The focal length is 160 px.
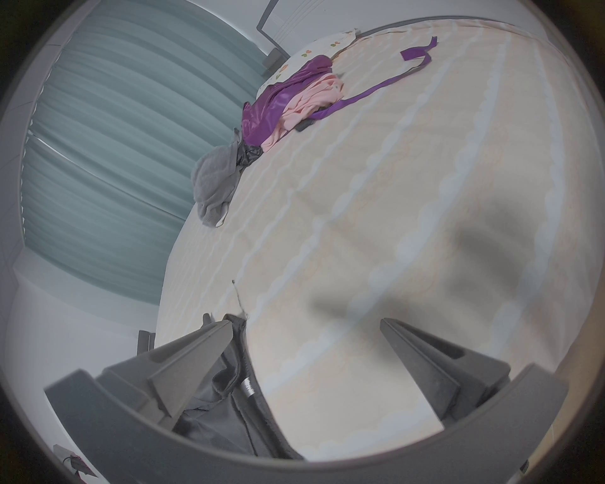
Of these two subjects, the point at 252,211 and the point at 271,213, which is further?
the point at 252,211

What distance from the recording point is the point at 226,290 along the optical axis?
0.246 meters

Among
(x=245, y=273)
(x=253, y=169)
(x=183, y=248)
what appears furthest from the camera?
(x=183, y=248)

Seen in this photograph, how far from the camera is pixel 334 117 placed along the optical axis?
0.739 ft

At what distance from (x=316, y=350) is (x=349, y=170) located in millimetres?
172

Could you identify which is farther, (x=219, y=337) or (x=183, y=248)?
(x=183, y=248)

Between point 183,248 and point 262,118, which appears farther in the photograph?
point 183,248

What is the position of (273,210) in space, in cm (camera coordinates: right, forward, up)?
(-4.2, 23.4, 4.7)

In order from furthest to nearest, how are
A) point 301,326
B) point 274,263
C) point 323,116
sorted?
point 323,116 > point 274,263 > point 301,326

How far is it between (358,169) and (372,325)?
0.142 metres

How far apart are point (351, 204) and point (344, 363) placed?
0.128 meters

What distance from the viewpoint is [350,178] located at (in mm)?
156

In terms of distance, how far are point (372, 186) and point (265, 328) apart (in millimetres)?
176

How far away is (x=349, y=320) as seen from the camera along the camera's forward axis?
107 mm

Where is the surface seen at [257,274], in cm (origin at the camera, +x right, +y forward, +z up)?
(-5.6, 20.2, -4.0)

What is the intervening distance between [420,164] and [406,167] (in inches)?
0.48

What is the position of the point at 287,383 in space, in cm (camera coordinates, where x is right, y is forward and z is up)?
(-1.3, 11.6, -12.5)

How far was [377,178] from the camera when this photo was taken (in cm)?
13.5

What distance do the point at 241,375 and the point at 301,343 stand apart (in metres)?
0.099

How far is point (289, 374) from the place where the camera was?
0.392ft

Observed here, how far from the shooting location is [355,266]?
0.120m

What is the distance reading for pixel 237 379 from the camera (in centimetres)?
14.3

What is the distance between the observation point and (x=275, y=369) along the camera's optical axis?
5.15 inches
